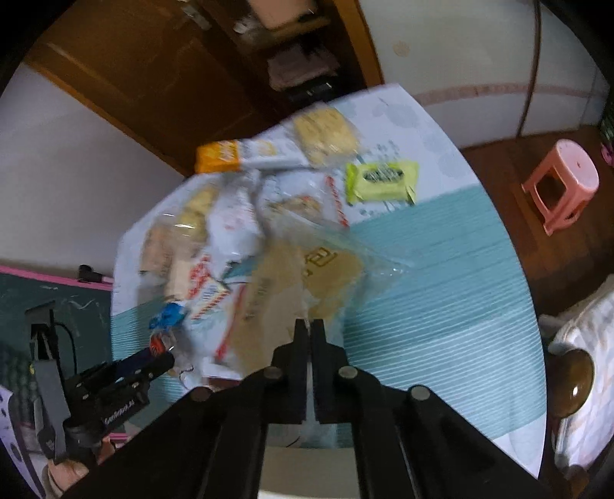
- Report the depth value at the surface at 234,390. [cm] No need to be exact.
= 7
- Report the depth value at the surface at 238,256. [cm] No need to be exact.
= 21
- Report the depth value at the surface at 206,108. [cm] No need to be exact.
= 103
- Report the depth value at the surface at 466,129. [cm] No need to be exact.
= 70
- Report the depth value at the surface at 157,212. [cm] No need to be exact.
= 38
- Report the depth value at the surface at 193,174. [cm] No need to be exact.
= 149
